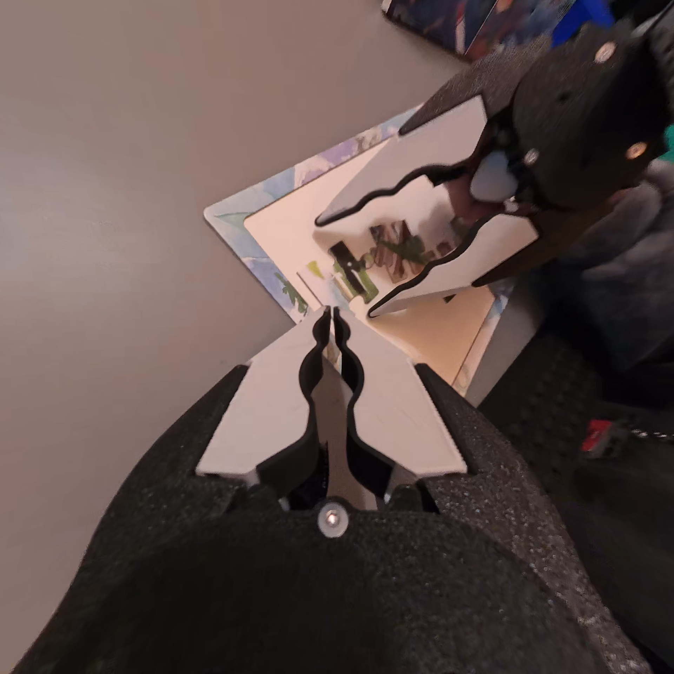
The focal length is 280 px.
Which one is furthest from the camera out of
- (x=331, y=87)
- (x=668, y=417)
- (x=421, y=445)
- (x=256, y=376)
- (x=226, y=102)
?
(x=668, y=417)

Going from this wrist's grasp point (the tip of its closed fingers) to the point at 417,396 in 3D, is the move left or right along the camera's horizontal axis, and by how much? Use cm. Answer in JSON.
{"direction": "right", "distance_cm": 2.4}

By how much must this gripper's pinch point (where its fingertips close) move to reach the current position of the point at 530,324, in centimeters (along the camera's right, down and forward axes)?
(22.5, 0.0, 17.5)

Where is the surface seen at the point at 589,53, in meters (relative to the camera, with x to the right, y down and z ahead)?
(0.111, -0.124, 0.124)

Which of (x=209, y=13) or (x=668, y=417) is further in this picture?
(x=668, y=417)

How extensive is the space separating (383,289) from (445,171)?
8.2cm

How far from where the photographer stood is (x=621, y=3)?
1798 mm

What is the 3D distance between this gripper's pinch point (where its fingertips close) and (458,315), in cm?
15.1

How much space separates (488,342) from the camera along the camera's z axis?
273 millimetres

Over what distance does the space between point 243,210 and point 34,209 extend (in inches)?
3.41

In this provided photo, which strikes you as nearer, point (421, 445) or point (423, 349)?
point (421, 445)

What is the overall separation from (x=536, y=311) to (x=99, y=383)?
16.11 inches

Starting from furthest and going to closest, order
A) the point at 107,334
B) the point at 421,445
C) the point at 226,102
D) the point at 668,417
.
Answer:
the point at 668,417
the point at 226,102
the point at 107,334
the point at 421,445

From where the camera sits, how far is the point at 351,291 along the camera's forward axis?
0.638 ft

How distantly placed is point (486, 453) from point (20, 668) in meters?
0.09

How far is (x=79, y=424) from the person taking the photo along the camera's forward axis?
0.11 meters

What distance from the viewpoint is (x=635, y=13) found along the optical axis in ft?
5.44

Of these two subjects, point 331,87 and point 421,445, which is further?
point 331,87

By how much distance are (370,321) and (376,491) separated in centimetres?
13.4

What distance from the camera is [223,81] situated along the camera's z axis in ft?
0.57

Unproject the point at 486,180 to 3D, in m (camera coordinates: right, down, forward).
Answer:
(0.092, -0.096, 0.174)

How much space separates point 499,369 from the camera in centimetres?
27.3

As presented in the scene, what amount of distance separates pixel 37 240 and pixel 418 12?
42.0 cm

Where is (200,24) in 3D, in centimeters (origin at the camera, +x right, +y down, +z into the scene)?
(-8.3, -19.1, 17.3)

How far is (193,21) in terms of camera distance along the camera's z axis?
0.17 metres

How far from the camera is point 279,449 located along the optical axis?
0.222ft

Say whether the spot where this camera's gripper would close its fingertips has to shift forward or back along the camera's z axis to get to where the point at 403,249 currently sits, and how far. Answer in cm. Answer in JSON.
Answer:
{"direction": "forward", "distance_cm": 8.0}
